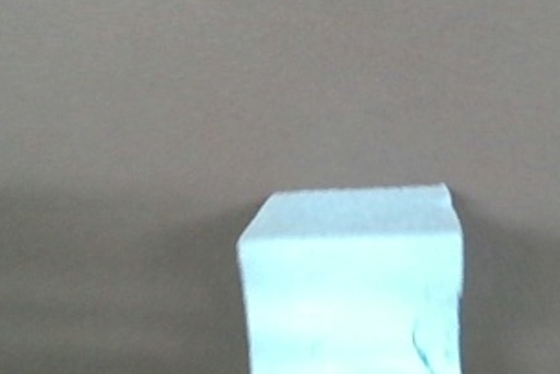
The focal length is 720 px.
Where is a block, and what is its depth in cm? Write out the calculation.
Position in the image: (350, 269)
Edge pixels: (247, 328), (457, 323)
Size in the image = sqrt((457 - 247)^2 + (328 - 323)^2) = 210 px
Actual size: about 5.3 cm
Depth = focal length * actual size / size in the image = 720 * 5.3 / 210 = 18.2 cm
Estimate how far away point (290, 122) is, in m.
0.23
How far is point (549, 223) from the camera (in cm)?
23.4
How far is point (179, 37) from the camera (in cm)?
22.8
